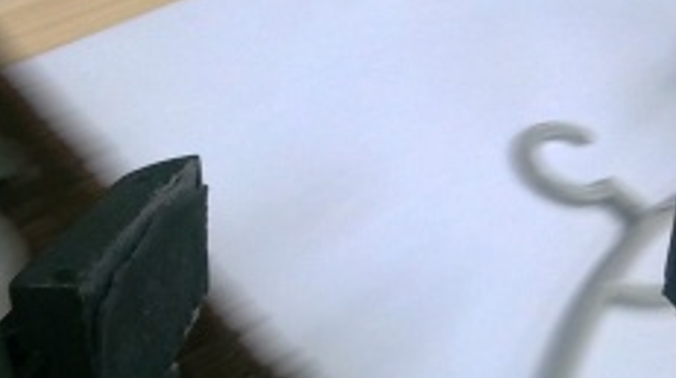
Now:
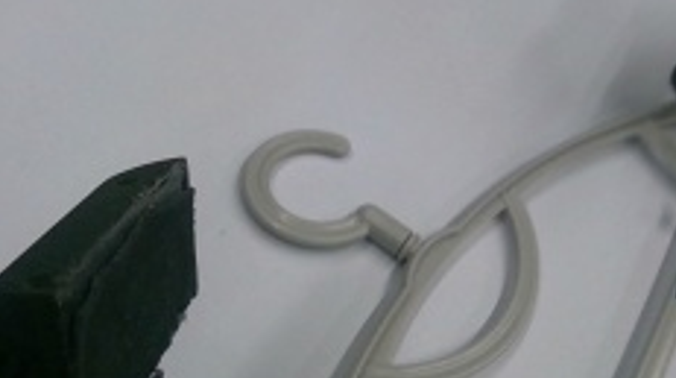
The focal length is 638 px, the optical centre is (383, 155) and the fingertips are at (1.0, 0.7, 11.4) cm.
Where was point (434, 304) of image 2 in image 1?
[656, 248]
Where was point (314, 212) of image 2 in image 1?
[571, 178]
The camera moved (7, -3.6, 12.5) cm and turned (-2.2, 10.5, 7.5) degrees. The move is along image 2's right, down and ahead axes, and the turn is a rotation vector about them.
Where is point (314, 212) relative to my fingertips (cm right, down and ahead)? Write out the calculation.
Match in image 1: (571, 178)
Lens distortion: small
Without the rotation = (571, 178) rotated by (2.2, -10.5, -7.5) degrees = (449, 137)
Disparity in x = 449 - 314 = 135 px
Pixels from centre = 449 - 383 = 66 px
Depth = (focal length * move right - pixels from centre * move ahead) / disparity = (638 * 7 - 66 * 12.5) / 135 = (4466 - 825) / 135 = 3641 / 135 = 27.0 cm
Right of the camera = (x - centre x) * depth / focal length = (314 - 383) * 27.0 / 638 = -2.9 cm
Down from the camera = (y - centre y) * depth / focal length = (212 - 155) * 27.0 / 638 = 2.4 cm
Offset = (right, down, depth) - fingertips = (-2.9, 2.4, 27.0) - (1.0, 0.7, 11.4) = (-3.9, 1.7, 15.6) cm
If I closed now, would that point be between the fingertips? no
